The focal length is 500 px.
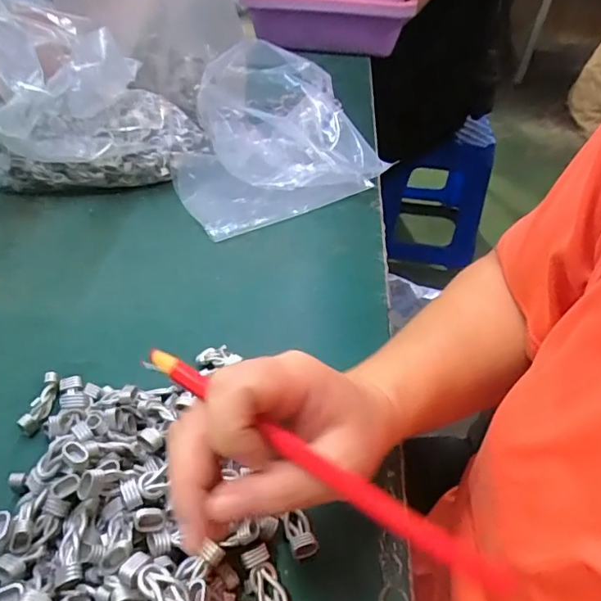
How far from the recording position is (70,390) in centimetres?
35.2

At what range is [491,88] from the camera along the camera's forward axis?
123.4 centimetres

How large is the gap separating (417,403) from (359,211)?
297mm

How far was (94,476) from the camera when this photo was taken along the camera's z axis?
25.9cm

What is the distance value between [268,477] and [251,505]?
12 mm

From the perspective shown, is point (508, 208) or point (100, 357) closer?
point (100, 357)

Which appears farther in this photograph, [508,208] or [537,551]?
[508,208]

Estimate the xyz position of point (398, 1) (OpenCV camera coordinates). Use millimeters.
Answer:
(141, -431, 714)

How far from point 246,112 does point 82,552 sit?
462 mm

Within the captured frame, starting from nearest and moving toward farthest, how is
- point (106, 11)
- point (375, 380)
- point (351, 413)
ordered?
point (351, 413)
point (375, 380)
point (106, 11)

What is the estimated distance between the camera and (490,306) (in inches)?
12.22

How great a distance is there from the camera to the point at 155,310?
1.375 ft

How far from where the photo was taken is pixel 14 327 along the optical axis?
40.0 centimetres

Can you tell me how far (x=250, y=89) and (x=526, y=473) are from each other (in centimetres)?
52.5

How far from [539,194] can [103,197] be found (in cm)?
185.2

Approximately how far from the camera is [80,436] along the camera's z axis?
29.6 cm

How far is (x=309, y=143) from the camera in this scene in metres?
0.542

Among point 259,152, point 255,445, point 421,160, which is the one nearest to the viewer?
point 255,445

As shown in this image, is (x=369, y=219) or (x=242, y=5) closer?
(x=369, y=219)

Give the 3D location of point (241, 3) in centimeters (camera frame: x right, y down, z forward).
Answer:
(-8.7, -44.1, 73.6)

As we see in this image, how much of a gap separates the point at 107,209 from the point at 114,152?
0.193 ft

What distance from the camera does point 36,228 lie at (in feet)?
1.627

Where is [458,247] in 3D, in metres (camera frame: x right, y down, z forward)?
(0.467, -0.156, 1.463)
